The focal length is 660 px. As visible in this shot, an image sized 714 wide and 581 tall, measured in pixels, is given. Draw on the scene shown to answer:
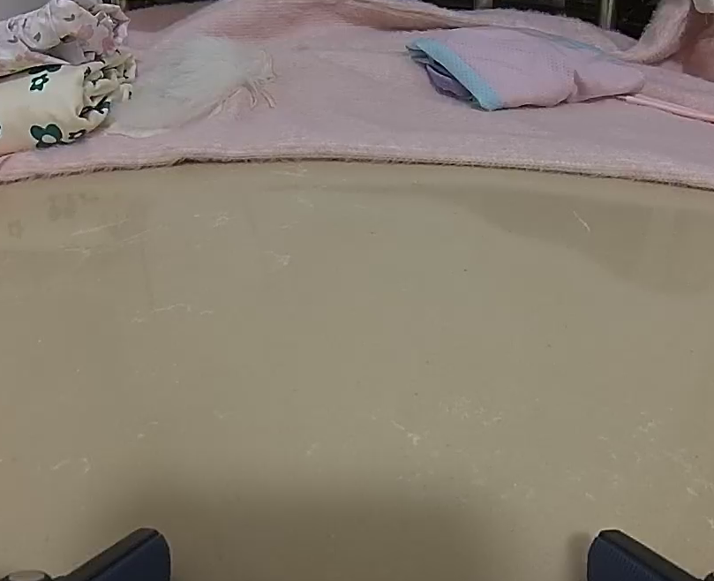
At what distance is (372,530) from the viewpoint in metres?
0.160

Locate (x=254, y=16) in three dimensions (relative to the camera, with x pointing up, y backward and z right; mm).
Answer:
(255, -572, -95)

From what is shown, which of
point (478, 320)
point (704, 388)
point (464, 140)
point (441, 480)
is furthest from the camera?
point (464, 140)

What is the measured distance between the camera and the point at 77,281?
0.276m

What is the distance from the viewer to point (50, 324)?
24.8 centimetres

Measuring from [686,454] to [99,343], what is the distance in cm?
20.7

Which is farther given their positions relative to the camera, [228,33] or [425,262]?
[228,33]

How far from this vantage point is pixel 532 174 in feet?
1.213

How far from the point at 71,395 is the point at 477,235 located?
189 millimetres

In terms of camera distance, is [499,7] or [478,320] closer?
[478,320]

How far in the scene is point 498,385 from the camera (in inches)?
8.23

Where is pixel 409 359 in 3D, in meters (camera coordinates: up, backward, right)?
(-0.023, -0.222, 0.017)

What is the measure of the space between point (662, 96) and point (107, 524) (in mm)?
515

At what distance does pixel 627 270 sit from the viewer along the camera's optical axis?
10.82 inches

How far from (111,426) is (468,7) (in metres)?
0.593

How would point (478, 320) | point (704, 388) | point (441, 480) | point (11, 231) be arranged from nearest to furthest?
point (441, 480), point (704, 388), point (478, 320), point (11, 231)

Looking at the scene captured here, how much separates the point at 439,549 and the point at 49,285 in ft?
0.689

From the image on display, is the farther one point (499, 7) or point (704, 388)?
point (499, 7)

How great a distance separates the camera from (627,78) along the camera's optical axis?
0.496 meters

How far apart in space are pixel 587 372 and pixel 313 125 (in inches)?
10.10

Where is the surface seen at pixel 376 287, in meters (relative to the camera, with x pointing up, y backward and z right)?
(0.001, -0.263, 0.008)

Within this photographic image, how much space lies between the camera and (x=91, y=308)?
25.7 cm

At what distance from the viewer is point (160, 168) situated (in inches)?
15.47
